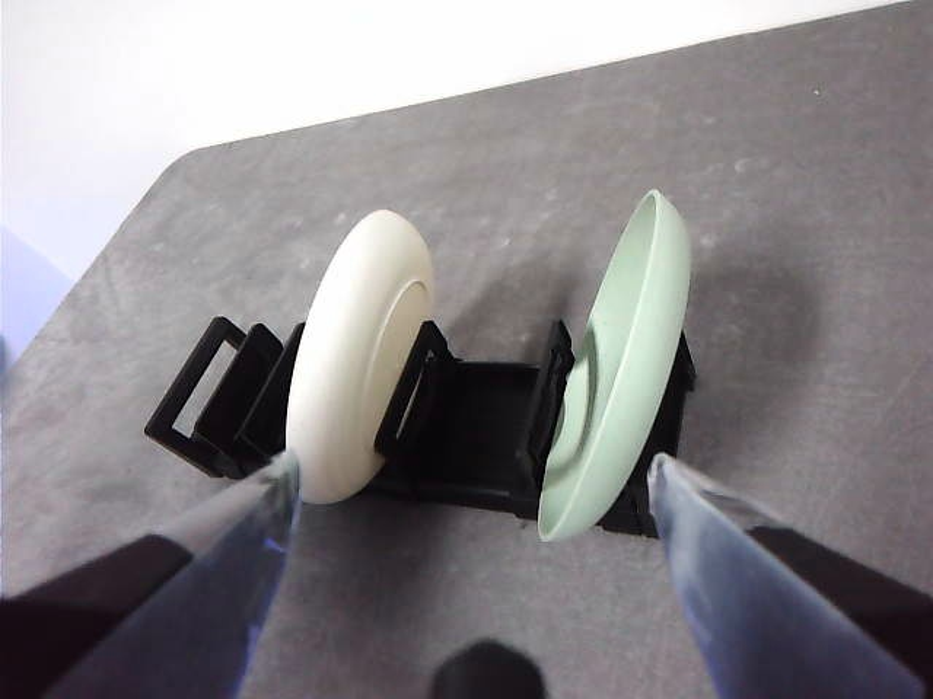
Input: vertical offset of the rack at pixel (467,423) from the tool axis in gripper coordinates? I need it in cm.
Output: 16 centimeters down
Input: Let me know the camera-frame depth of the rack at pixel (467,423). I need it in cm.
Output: 50 centimeters
